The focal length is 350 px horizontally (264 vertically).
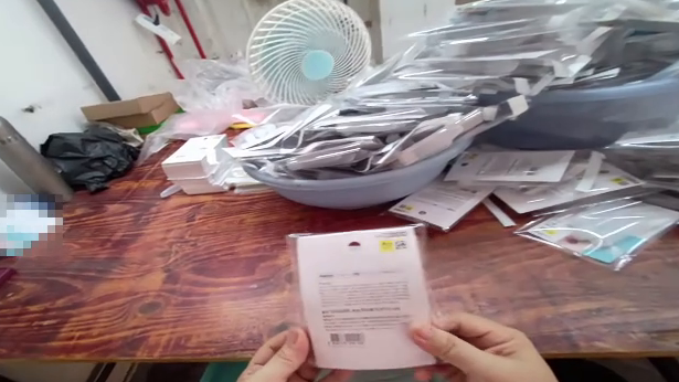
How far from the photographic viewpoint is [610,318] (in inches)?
12.67

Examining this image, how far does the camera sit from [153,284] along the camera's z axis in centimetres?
42.5

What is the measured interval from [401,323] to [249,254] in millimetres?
285

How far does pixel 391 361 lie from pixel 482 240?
256 millimetres

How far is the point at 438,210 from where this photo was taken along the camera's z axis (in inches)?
18.78

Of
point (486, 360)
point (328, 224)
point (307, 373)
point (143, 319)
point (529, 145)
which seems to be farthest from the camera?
point (529, 145)

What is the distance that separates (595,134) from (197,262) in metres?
0.59

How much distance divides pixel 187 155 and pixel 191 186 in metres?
0.08

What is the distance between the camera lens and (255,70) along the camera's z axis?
624mm

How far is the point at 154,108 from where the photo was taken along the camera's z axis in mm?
915

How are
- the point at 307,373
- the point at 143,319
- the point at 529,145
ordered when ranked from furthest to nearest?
the point at 529,145, the point at 143,319, the point at 307,373

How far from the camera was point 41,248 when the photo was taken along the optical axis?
556mm

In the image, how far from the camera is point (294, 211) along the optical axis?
0.55 meters

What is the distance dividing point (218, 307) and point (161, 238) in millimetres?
234

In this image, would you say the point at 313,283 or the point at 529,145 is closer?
the point at 313,283

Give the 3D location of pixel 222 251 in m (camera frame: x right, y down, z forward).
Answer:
(-0.170, 0.116, 0.474)

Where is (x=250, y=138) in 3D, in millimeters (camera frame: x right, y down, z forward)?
(-139, -106, 543)

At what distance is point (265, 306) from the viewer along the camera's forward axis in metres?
0.37

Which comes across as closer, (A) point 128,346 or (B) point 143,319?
(A) point 128,346

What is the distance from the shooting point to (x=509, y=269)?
1.269 ft

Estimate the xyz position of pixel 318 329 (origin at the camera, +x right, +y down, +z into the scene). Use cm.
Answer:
(-1.5, 13.4, 23.6)

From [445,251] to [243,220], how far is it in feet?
1.02

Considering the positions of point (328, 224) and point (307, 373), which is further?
point (328, 224)
